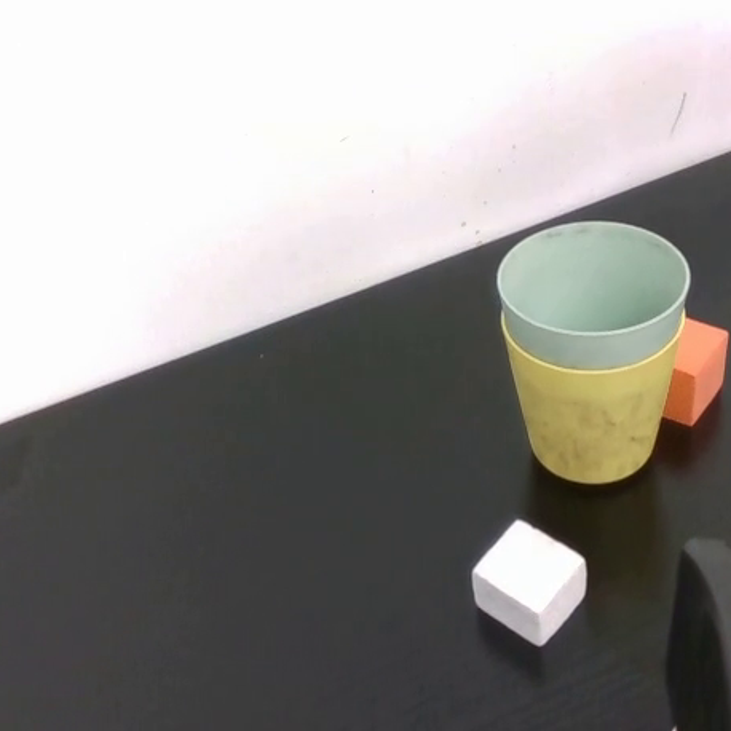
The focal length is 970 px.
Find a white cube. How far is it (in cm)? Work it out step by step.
Pixel: (529, 580)
Opposite edges: (485, 552), (573, 611)
Apparent size = √((573 - 485)² + (611 - 552)²) = 106 px
Physical size ≈ 4.4 cm
Distance from the camera = focal length × physical size / apparent size = 970 × 4.4 / 106 = 40.3 cm
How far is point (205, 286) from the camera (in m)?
0.58
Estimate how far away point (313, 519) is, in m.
0.48
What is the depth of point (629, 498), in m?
0.46
